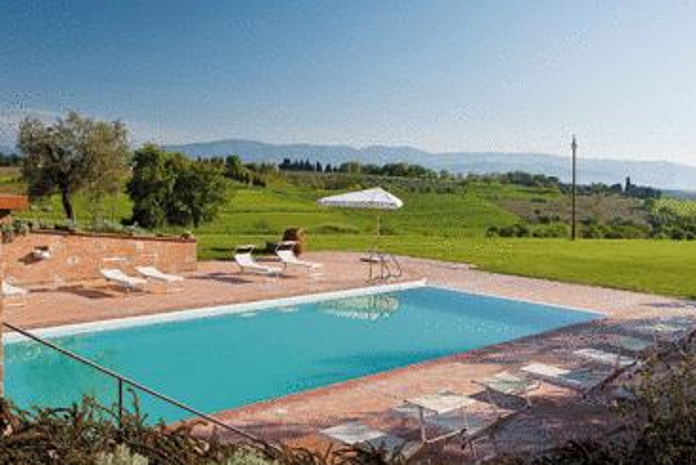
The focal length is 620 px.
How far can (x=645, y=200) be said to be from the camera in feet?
196

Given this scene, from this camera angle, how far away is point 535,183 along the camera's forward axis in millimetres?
67636

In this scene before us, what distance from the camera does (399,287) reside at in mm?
18532

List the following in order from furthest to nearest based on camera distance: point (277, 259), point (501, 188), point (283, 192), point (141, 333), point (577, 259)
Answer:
point (501, 188), point (283, 192), point (577, 259), point (277, 259), point (141, 333)

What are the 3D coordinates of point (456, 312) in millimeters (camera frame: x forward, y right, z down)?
(16766, 2943, 2159)

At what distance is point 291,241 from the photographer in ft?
75.7

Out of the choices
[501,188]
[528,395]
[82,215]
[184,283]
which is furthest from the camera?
[501,188]

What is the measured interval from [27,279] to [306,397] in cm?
1060

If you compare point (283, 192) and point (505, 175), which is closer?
point (283, 192)

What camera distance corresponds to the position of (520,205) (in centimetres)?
4862

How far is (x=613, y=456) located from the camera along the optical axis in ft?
12.7

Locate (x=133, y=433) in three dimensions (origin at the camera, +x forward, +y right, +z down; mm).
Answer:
(2495, -845, 795)

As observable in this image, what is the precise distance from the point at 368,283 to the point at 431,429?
424 inches

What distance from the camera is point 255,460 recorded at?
2043 millimetres

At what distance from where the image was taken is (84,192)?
82.7ft

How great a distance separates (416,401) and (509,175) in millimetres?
65722

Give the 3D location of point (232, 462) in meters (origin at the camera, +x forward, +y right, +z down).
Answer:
(2.05, -0.38, 0.75)

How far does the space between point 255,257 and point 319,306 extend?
251 inches

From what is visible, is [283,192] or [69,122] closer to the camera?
[69,122]

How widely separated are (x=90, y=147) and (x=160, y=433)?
24135 millimetres

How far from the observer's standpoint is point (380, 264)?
21.4m

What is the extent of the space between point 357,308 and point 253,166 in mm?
37988

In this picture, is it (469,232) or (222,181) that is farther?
(469,232)
